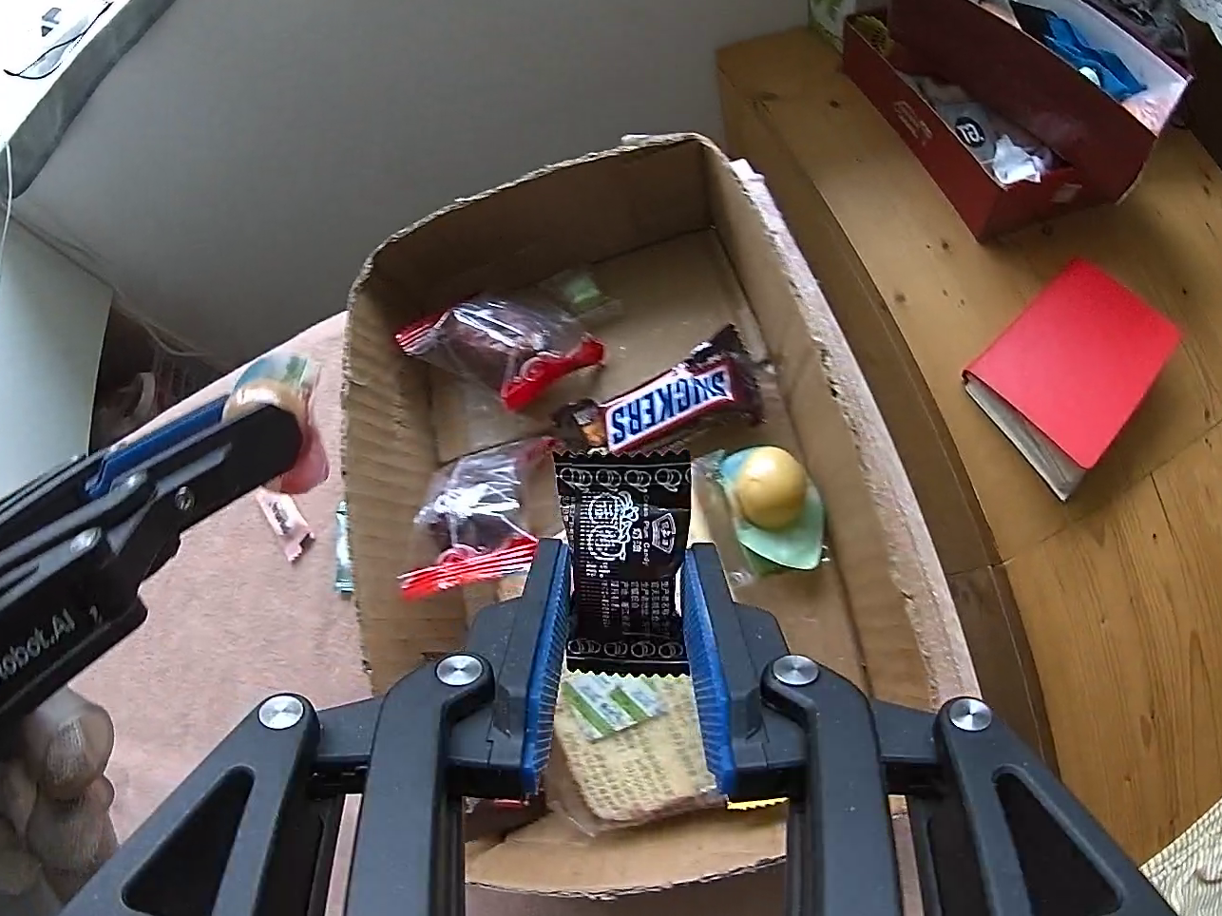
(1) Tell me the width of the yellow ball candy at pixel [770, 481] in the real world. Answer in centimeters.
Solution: ~2.7 centimeters
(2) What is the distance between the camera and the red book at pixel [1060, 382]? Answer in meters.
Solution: ~0.399 meters
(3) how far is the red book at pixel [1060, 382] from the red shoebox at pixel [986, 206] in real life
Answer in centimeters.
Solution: ~18.2 centimeters
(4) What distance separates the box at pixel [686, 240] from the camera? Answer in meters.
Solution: ~0.272 meters
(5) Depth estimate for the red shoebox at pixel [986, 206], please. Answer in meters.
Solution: ~0.455 meters
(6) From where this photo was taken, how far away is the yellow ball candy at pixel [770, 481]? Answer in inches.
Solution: ~8.0 inches
